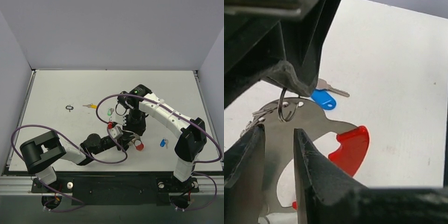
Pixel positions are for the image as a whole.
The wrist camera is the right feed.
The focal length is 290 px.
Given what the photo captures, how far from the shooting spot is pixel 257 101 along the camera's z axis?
35.0 centimetres

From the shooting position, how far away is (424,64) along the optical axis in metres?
0.45

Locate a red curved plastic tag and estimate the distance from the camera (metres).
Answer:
(352, 149), 0.197 metres

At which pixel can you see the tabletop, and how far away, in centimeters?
(400,66), 43.8 centimeters

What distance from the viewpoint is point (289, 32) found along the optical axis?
0.360 ft

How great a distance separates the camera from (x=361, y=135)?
0.19 m

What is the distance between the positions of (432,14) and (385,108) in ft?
1.07

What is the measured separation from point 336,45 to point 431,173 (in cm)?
22.8

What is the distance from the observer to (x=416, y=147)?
0.34m

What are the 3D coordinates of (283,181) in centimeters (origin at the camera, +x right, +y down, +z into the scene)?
(-5.2, 6.8, 28.6)

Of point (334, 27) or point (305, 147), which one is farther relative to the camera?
point (334, 27)

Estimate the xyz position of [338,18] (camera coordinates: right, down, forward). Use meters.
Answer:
(0.003, -0.161, 0.504)

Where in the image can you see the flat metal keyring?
(278, 171)

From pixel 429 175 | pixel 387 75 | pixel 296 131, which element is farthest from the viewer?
pixel 387 75

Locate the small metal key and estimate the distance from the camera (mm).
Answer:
(336, 91), 381 mm

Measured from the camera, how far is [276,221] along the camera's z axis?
259 mm

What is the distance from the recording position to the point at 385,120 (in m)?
0.36

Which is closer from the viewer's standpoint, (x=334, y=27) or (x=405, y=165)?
(x=405, y=165)

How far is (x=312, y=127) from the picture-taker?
0.18 m

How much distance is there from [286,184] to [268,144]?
11.4cm

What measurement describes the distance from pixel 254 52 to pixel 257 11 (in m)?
0.04
